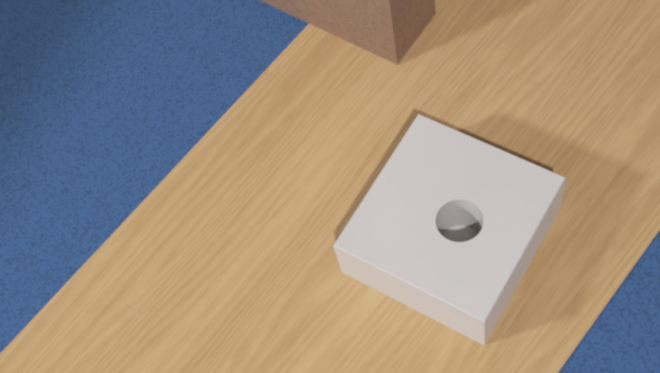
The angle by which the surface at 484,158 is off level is 0°.
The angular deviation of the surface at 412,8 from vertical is 0°.
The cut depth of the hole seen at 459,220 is 32 mm.
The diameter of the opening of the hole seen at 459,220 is 25 mm.
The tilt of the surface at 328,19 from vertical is 0°.
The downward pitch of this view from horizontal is 61°.
